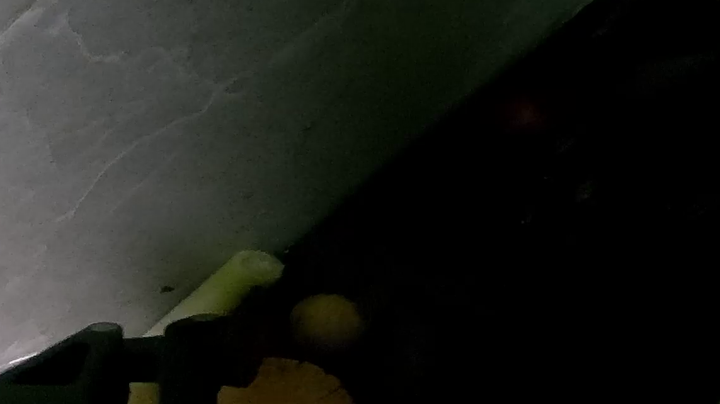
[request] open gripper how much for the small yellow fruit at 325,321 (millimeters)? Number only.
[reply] 25
